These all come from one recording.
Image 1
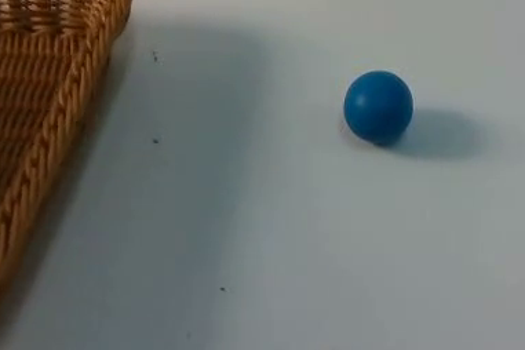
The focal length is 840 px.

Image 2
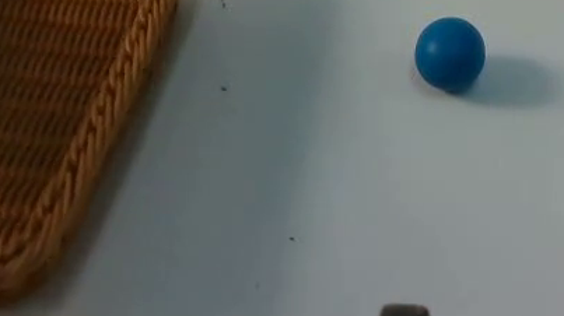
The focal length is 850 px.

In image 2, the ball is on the right.
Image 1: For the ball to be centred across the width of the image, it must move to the left.
